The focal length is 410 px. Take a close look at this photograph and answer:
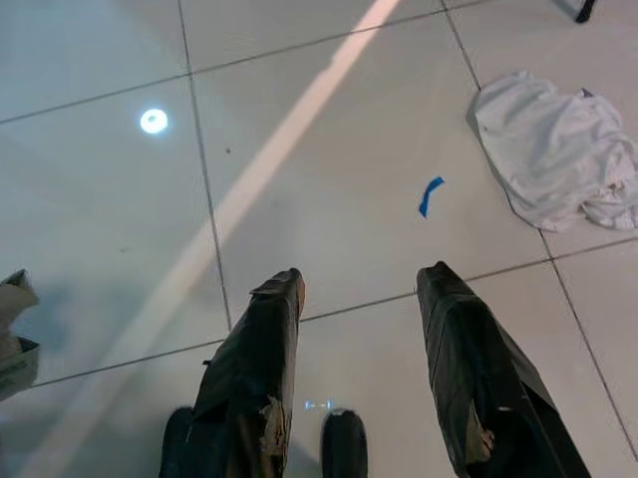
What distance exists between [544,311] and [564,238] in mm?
138

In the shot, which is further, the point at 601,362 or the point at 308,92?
the point at 308,92

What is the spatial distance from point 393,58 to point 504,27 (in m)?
0.243

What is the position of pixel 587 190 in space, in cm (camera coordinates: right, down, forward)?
(46.3, -8.4, 70.8)

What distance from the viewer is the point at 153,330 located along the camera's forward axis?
0.725m

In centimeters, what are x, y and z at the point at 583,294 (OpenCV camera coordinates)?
(45.1, 9.6, 70.2)

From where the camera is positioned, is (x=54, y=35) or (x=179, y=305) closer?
(x=179, y=305)

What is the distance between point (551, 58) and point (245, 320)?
0.961 m

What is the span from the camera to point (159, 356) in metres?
0.712

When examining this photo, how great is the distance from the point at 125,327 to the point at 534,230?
75.7 cm

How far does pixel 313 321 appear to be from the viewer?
70.7 centimetres

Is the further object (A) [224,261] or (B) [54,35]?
(B) [54,35]

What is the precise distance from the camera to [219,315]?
2.370ft

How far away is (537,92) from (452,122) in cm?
15.6

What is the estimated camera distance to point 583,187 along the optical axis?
71.0cm

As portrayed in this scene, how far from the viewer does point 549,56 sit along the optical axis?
825mm

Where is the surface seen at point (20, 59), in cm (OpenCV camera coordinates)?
(-67.4, -40.2, 90.6)

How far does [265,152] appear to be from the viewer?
0.805m

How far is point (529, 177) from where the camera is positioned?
0.733 m

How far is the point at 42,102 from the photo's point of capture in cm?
87.5

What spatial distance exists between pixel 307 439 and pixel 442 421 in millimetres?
646
